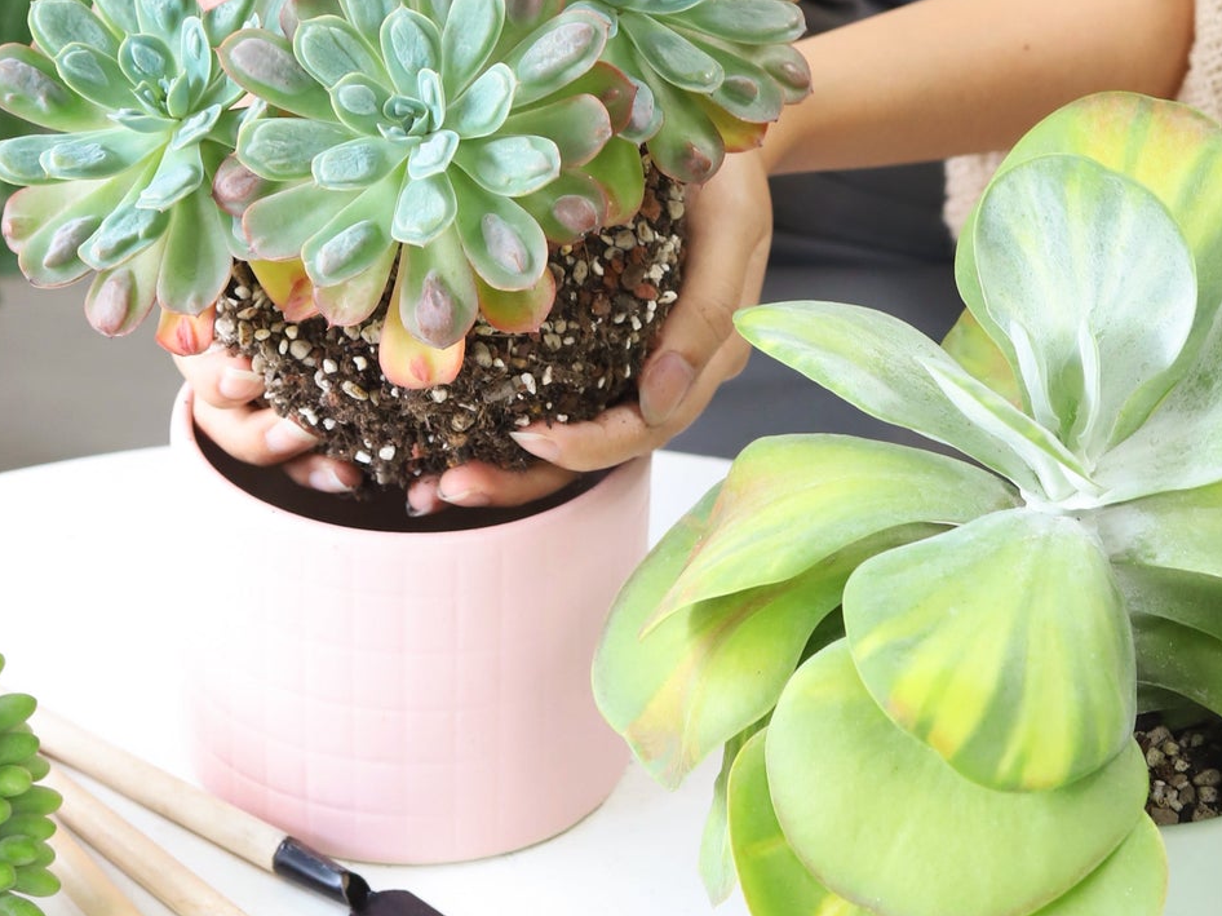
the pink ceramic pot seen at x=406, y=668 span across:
11.3 cm
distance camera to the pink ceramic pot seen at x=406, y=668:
94.3 cm
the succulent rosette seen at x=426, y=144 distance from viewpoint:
83.1 cm
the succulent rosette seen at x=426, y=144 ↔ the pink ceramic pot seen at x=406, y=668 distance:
18.2 cm
